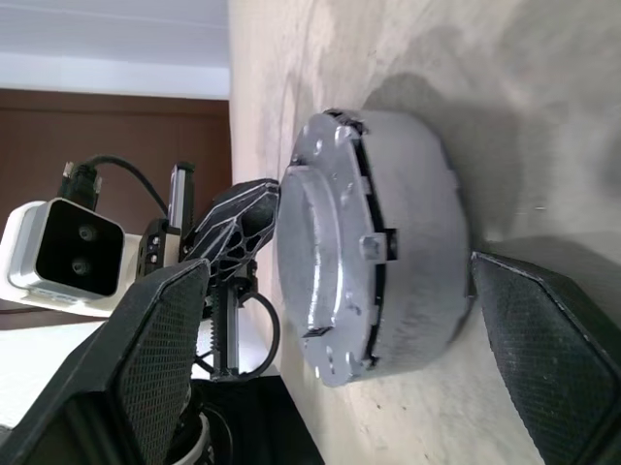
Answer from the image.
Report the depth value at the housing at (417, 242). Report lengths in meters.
approx. 0.092 meters

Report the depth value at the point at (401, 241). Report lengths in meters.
approx. 0.091 meters

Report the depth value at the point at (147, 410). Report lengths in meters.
approx. 0.066 meters

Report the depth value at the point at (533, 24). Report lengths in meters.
approx. 0.085 meters

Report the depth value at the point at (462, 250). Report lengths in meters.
approx. 0.095 meters

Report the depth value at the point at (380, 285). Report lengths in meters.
approx. 0.094 meters

